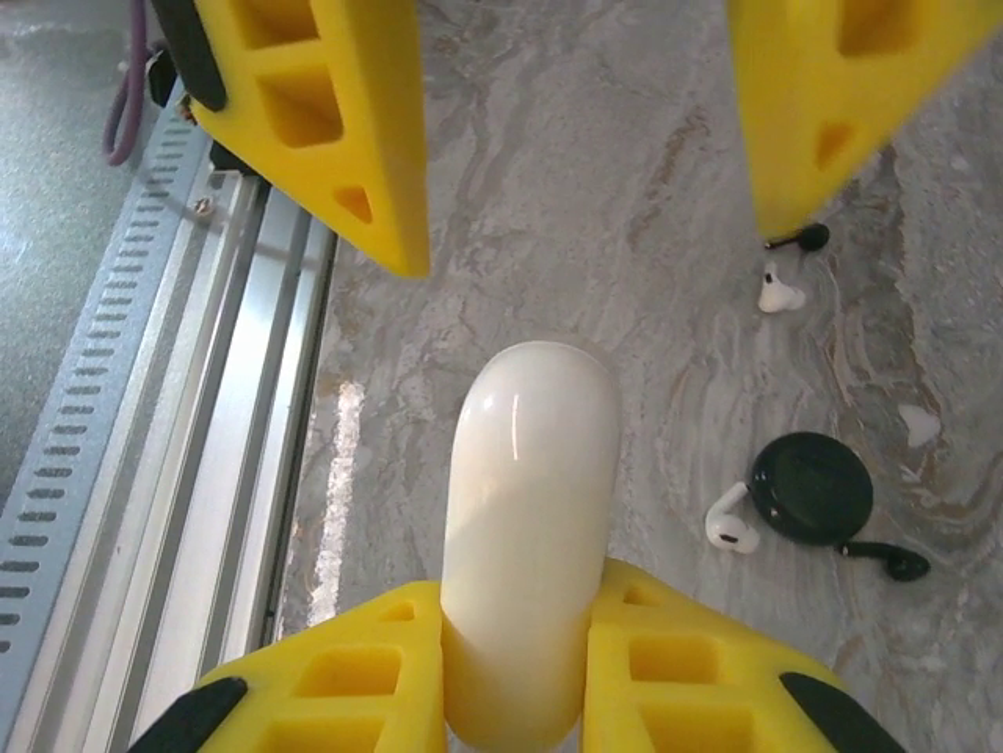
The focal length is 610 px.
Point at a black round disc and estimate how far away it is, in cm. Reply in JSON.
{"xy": [812, 493], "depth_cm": 25.3}
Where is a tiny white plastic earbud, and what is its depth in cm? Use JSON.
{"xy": [778, 297], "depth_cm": 30.7}
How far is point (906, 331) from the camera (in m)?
0.307
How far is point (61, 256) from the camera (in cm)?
35.5
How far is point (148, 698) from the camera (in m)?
0.248
